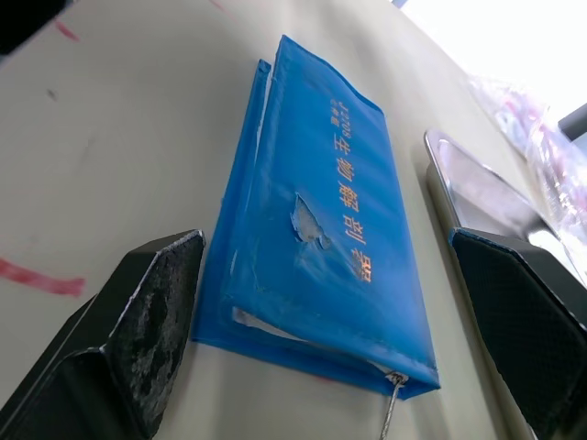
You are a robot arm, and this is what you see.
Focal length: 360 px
Could you estimate how far the point at x=31, y=279 is from the camera?
~7.9 cm
which is nearer, the point at x=252, y=189 or the point at x=64, y=249
The point at x=64, y=249
The point at x=543, y=426 or the point at x=529, y=229: which one is farther away from the camera?
The point at x=529, y=229
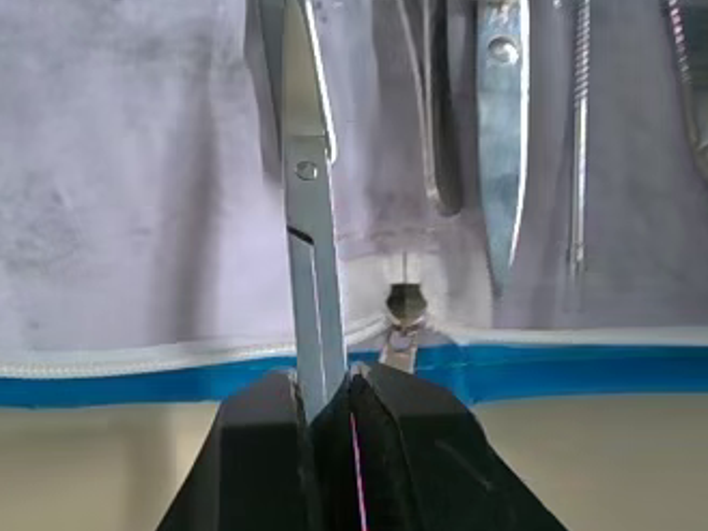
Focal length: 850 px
Could you estimate how far the point at x=5, y=108 is from the camera?
~14.1 cm
which is nearer, the point at x=412, y=37 or the point at x=130, y=357
The point at x=130, y=357
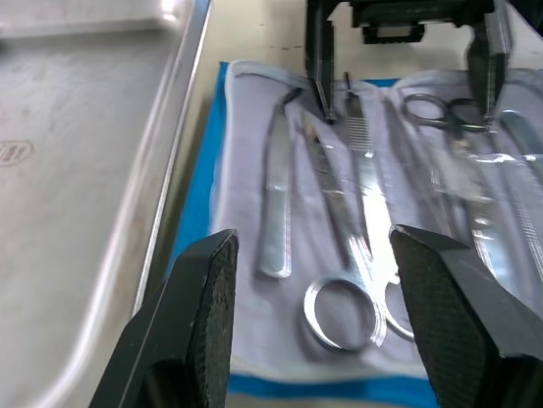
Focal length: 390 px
Could you estimate how far the point at x=42, y=148 is from the camera?
~19.9 cm
which is nearer, the point at x=148, y=218 or the point at x=283, y=37
The point at x=148, y=218
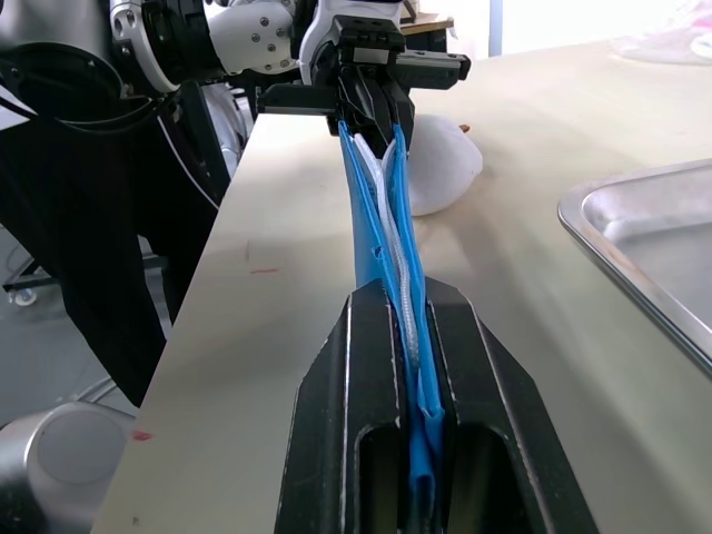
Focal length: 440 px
Could you estimate how far the point at x=52, y=461 is from the camera?
~29.4 cm
which is nearer, the point at x=270, y=336 or the point at x=111, y=502
The point at x=111, y=502
